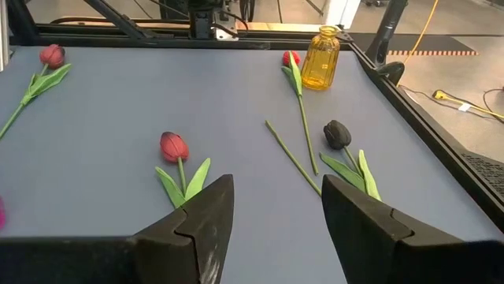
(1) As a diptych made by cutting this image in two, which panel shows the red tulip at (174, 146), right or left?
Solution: Left.
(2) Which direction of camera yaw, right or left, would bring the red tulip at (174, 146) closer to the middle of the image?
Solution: Left.
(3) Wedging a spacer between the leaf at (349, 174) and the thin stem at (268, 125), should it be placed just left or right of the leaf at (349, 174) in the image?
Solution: Left.
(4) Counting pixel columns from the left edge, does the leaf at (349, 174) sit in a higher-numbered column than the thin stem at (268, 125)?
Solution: Yes.
